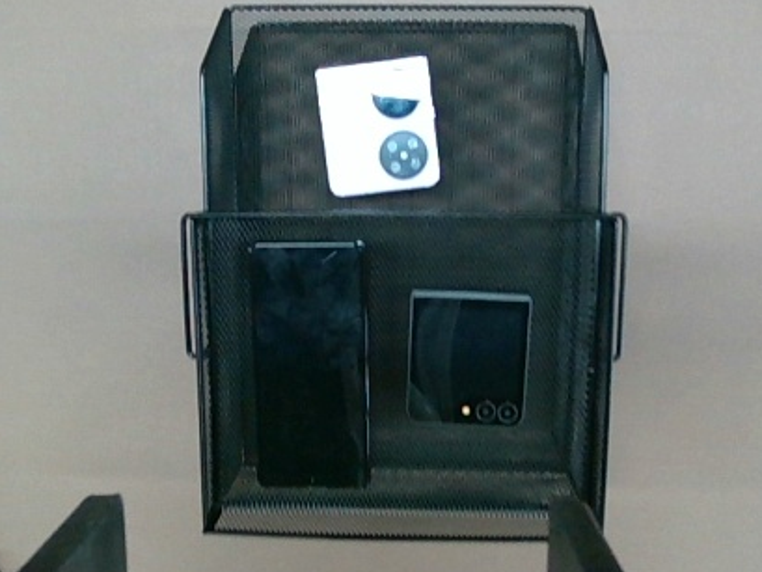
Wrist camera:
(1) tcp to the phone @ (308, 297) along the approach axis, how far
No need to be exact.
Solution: Still 28 centimetres.
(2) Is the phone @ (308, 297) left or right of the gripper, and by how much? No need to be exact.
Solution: About 4 centimetres to the left.
